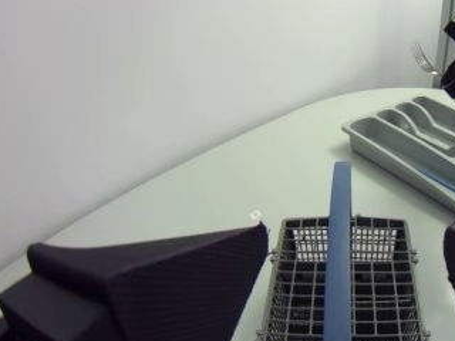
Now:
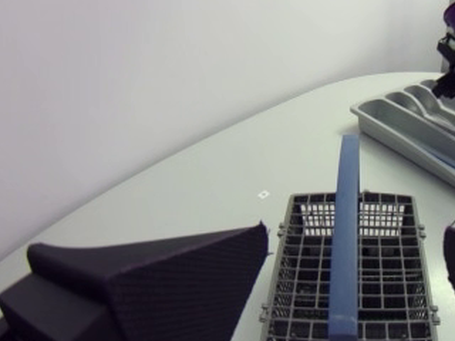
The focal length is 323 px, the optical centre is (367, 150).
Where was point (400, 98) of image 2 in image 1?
[391, 116]
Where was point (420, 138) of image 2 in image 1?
[411, 157]
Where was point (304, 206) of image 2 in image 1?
[297, 231]
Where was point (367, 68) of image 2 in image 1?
[358, 85]
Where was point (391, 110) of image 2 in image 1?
[383, 128]
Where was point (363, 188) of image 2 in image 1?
[355, 211]
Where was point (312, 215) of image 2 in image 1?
[304, 240]
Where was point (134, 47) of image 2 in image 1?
[125, 64]
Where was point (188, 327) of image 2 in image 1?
on the gripper
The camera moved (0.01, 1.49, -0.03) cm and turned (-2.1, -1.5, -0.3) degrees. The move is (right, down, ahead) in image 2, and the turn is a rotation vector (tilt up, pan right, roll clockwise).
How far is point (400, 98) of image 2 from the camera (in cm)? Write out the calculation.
Same point in image 1: (391, 116)
Lens distortion: small
Corrected for the turn = (391, 116) rotated by (2.1, 1.5, 0.3) degrees = (400, 104)
Disparity in y = 104 − 98 = 6 px, too small to triangulate
Estimated depth ≈ 76.8 cm
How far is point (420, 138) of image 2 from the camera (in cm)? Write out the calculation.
Same point in image 1: (411, 157)
Lens distortion: small
Corrected for the turn = (411, 157) rotated by (2.1, 1.5, 0.3) degrees = (420, 145)
Disparity in y = 145 − 138 = 7 px, too small to triangulate
Estimated depth ≈ 67.8 cm
